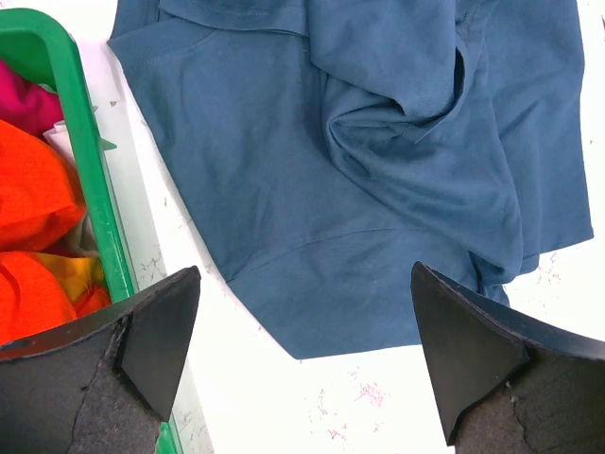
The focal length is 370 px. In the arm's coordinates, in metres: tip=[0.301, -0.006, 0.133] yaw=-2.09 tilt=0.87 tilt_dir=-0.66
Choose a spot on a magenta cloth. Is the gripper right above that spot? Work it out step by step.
Magenta cloth: pixel (32, 109)
Spot straight below the gripper: (278, 251)
Offset right in the picture ≈ -0.138 m
Offset up in the picture ≈ 0.085 m
Picture right, in the arm's axes = (cos(yaw), sin(yaw)) = (cos(-2.09), sin(-2.09)) = (-0.496, -0.868)
Picture up, in the arm's axes = (-sin(yaw), cos(yaw)) = (0.868, -0.496)
Move = offset right × picture right + offset up × picture up = -0.138 × (-0.496, -0.868) + 0.085 × (0.868, -0.496) = (0.142, 0.078) m
Target = tip + move = (0.301, -0.006) + (0.142, 0.078) = (0.443, 0.072) m
Length of the move = √(0.142² + 0.078²) = 0.162 m
Lined up (within 0.02 m)? 0.162 ≥ 0.02, so no
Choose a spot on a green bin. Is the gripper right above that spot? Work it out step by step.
Green bin: pixel (39, 49)
Spot straight below the gripper: (278, 251)
Offset right in the picture ≈ -0.129 m
Offset up in the picture ≈ 0.113 m
Picture right, in the arm's axes = (cos(yaw), sin(yaw)) = (cos(-2.09), sin(-2.09)) = (-0.496, -0.868)
Picture up, in the arm's axes = (-sin(yaw), cos(yaw)) = (0.868, -0.496)
Move = offset right × picture right + offset up × picture up = -0.129 × (-0.496, -0.868) + 0.113 × (0.868, -0.496) = (0.162, 0.056) m
Target = tip + move = (0.301, -0.006) + (0.162, 0.056) = (0.463, 0.050) m
Length of the move = √(0.162² + 0.056²) = 0.171 m
Lined up (within 0.02 m)? 0.171 ≥ 0.02, so no
